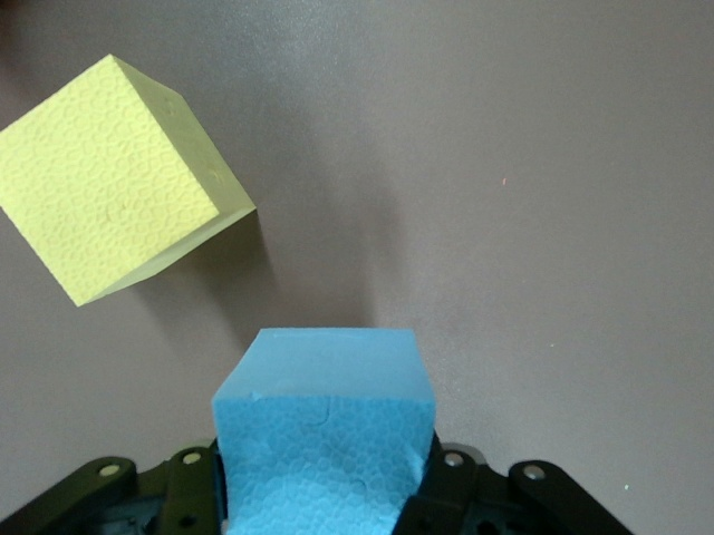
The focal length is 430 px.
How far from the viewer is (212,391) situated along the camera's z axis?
222mm

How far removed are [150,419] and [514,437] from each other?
194mm

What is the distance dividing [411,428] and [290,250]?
118 millimetres

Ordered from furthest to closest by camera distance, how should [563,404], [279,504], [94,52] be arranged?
[563,404] → [94,52] → [279,504]

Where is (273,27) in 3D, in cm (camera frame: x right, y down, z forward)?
(-3.9, -11.0, 19.3)

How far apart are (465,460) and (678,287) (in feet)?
0.59

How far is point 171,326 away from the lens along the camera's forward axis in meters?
0.21

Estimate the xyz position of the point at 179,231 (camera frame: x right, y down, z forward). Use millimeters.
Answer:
(-61, -14, 146)

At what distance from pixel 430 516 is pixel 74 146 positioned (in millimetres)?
150

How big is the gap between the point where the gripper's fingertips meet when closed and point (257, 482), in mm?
50

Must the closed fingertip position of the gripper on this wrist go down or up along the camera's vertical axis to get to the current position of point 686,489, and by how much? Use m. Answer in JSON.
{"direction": "down", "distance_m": 0.061}

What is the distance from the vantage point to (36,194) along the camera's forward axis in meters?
0.14

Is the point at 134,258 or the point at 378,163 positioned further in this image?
the point at 378,163

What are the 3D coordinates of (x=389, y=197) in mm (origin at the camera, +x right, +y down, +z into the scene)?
(14, -36, 208)

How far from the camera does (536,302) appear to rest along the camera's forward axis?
0.22 m

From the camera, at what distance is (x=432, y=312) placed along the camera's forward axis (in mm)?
219

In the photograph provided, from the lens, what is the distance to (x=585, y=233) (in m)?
0.21

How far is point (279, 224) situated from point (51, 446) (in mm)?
167

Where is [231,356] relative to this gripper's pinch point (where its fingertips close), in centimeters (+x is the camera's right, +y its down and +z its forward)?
(-5.5, -2.0, 5.4)

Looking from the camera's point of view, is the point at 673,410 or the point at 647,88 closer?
the point at 647,88

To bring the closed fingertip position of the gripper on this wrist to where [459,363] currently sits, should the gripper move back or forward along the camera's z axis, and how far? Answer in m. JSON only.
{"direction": "forward", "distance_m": 0.060}

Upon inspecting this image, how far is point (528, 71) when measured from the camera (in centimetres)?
20.1

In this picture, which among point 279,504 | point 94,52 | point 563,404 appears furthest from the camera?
point 563,404

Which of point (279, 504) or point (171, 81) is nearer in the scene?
point (279, 504)

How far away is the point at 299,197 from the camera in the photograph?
20.6 cm

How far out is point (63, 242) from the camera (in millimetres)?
145

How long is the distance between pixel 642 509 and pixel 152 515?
0.27 m
